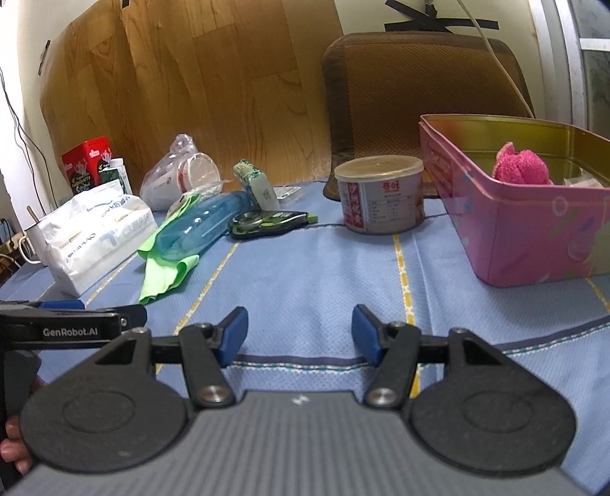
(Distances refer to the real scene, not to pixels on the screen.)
**Question:** Compute the norm of the vector from the spot at pixel (x=318, y=242) to the spot at pixel (x=413, y=95). Tell me briefly.
**Answer:** Around 30.3 cm.

**Question:** How far do you reckon the spot at pixel (x=331, y=324) is from the spot at pixel (x=411, y=248)? Tell me briefly.
**Answer:** approx 9.2 cm

**Question:** How much is the distance from the spot at pixel (x=317, y=303) to the spot at pixel (x=379, y=84)? Tell me briefly.
**Answer:** Somewhere around 36.3 cm.

**Question:** Which is farther from the spot the photo was taken from, the spot at pixel (x=413, y=95) or the spot at pixel (x=411, y=248)? Answer in a sentence.
**Answer:** It would be the spot at pixel (x=413, y=95).

